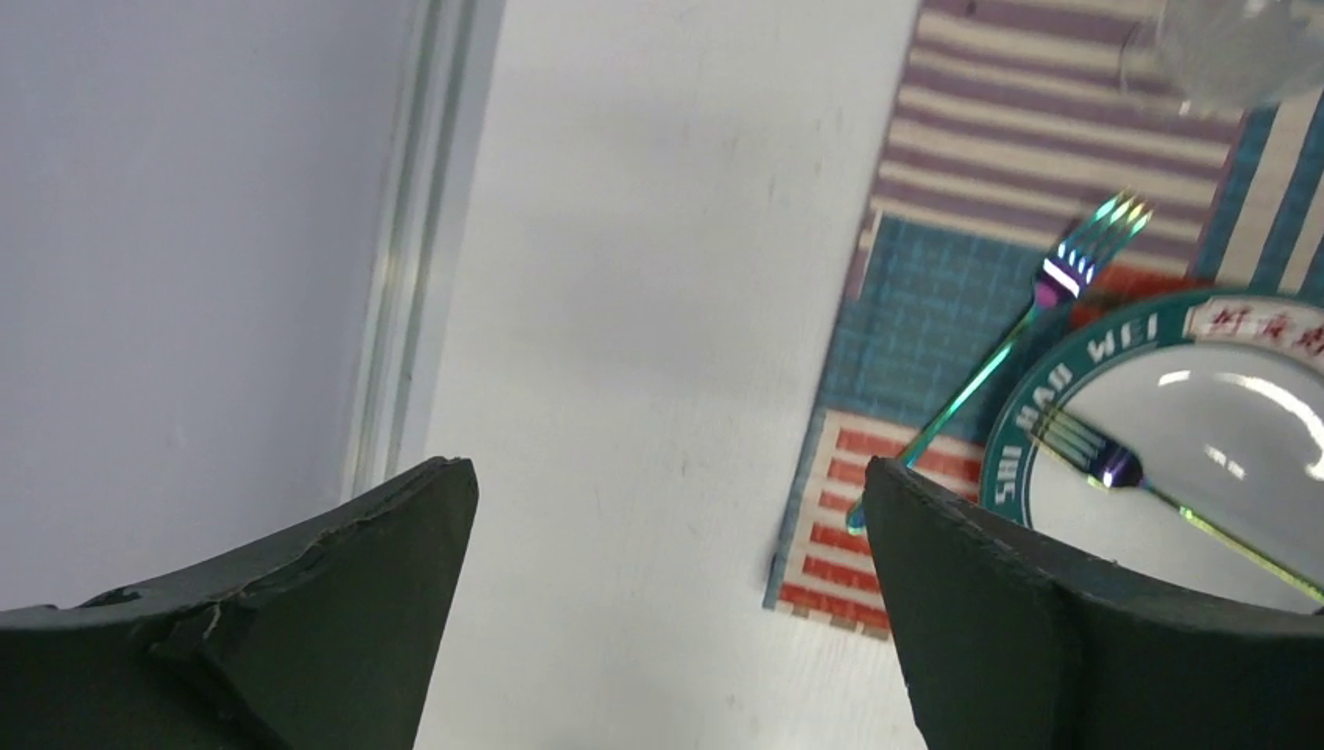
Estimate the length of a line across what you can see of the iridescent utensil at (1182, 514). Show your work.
Physical size ≈ 13.9 cm
Edge pixels: (1039, 419), (1282, 581)
Size in pixels = sqrt((1282 - 1039)^2 + (581 - 419)^2) = 292 px
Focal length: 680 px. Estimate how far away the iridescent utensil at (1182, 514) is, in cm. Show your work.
Depth = focal length * physical size / size in pixels = 680 * 13.9 / 292 = 32.4 cm
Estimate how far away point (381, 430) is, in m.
0.452
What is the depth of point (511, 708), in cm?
43.1
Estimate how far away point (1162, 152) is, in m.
0.322
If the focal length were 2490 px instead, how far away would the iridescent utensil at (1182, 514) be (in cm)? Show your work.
Depth = focal length * physical size / size in pixels = 2490 * 13.9 / 292 = 118.5 cm
